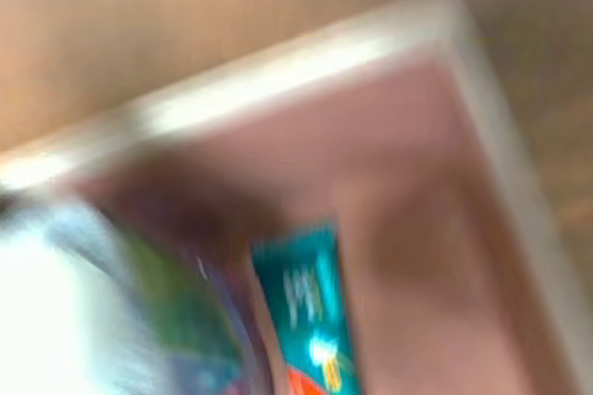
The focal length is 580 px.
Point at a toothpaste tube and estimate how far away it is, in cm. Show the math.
Pixel: (298, 261)
Edge pixels: (284, 354), (350, 334)
Apparent size = √((350 - 284)² + (354 - 334)²) = 69 px
Actual size ≈ 2.6 cm
Distance from the camera = focal length · actual size / apparent size = 580 · 2.6 / 69 = 21.9 cm
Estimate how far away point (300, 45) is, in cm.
25.8
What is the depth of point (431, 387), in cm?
20.2
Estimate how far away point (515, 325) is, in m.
0.199
